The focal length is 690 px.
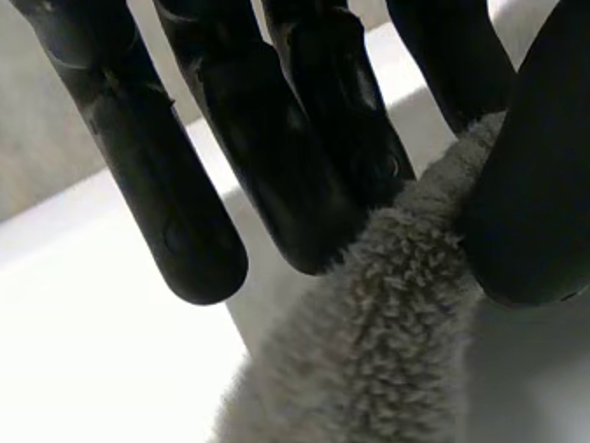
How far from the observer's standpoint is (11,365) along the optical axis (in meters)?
0.451

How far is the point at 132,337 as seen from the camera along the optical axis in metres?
0.418

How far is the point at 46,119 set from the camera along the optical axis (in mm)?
705

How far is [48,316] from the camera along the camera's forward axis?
0.492 metres

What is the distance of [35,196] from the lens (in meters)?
0.725

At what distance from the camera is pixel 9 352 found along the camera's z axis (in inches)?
18.47
